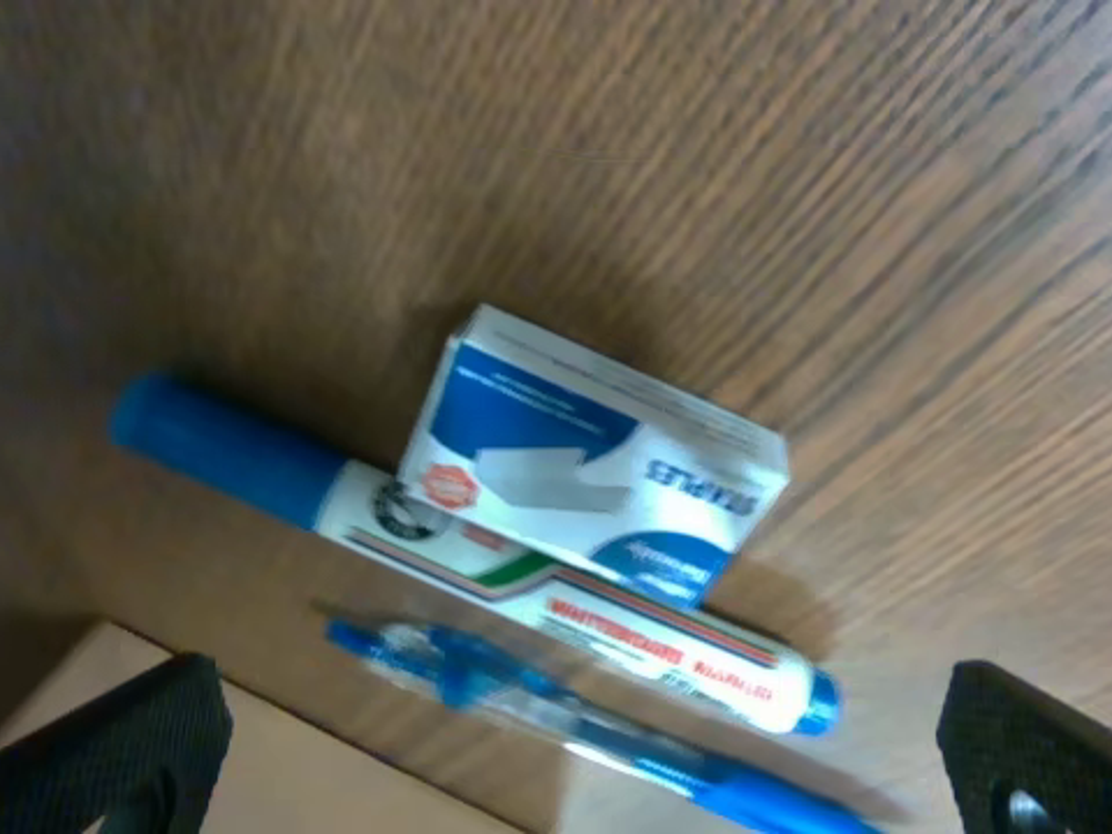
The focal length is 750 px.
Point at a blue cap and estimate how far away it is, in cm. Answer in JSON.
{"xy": [821, 717], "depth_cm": 13.9}
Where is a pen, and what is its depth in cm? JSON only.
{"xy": [436, 659], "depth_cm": 16.1}
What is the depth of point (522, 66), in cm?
9.6
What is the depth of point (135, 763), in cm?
7.6
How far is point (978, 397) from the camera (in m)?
0.111
